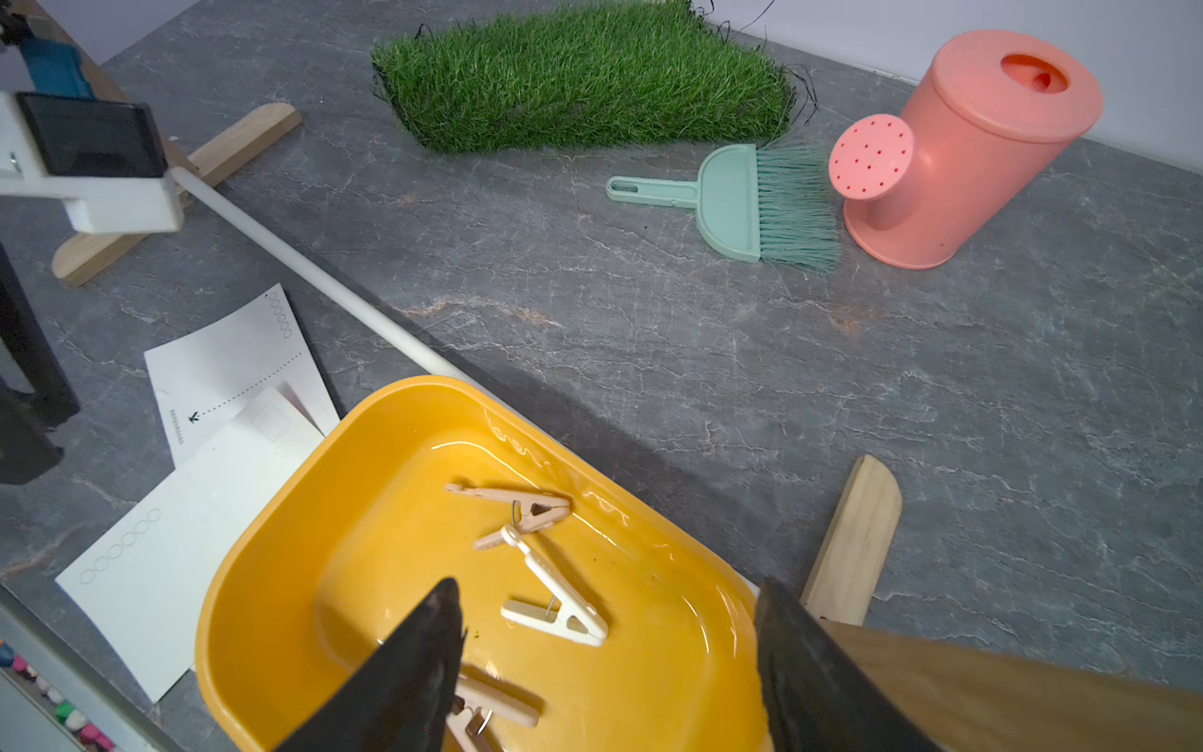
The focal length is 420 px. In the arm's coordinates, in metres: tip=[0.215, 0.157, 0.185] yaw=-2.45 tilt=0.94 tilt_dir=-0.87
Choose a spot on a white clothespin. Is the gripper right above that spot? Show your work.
White clothespin: at (574, 622)
Where the gripper would land: (608, 602)
Gap right in the image ≈ -0.019 m
Gap up in the image ≈ -0.010 m
Image right, in the arm's axes = (cos(yaw), sin(yaw)) = (cos(-2.45), sin(-2.45)) = (-0.770, -0.638)
Image up, in the arm's axes = (-sin(yaw), cos(yaw)) = (0.638, -0.770)
Move = gap right × image right + gap up × image up = -0.019 × (-0.770, -0.638) + (-0.010) × (0.638, -0.770) = (0.008, 0.020) m
Target = tip + move = (0.215, 0.157) + (0.008, 0.020) = (0.223, 0.177) m
Length of the move = √(0.008² + 0.020²) = 0.022 m
Lined up (within 0.02 m)? 0.022 ≥ 0.02, so no
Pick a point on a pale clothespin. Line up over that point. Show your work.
Pale clothespin: at (541, 507)
Where the gripper would land: (608, 602)
Gap right in the image ≈ -0.042 m
Gap up in the image ≈ 0.048 m
Image right, in the arm's axes = (cos(yaw), sin(yaw)) = (cos(-2.45), sin(-2.45)) = (-0.770, -0.638)
Image up, in the arm's axes = (-sin(yaw), cos(yaw)) = (0.638, -0.770)
Move = gap right × image right + gap up × image up = -0.042 × (-0.770, -0.638) + 0.048 × (0.638, -0.770) = (0.063, -0.010) m
Target = tip + move = (0.215, 0.157) + (0.063, -0.010) = (0.278, 0.147) m
Length of the move = √(0.063² + (-0.010)²) = 0.064 m
Lined up already (within 0.02 m)? 0.064 ≥ 0.02, so no
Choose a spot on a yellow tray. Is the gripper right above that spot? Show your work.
Yellow tray: at (361, 534)
Where the gripper would land: (608, 602)
Gap right in the image ≈ -0.151 m
Gap up in the image ≈ 0.032 m
Image right, in the arm's axes = (cos(yaw), sin(yaw)) = (cos(-2.45), sin(-2.45)) = (-0.770, -0.638)
Image up, in the arm's axes = (-sin(yaw), cos(yaw)) = (0.638, -0.770)
Move = gap right × image right + gap up × image up = -0.151 × (-0.770, -0.638) + 0.032 × (0.638, -0.770) = (0.137, 0.072) m
Target = tip + move = (0.215, 0.157) + (0.137, 0.072) = (0.352, 0.229) m
Length of the move = √(0.137² + 0.072²) = 0.155 m
Lined up (within 0.02 m)? 0.155 ≥ 0.02, so no
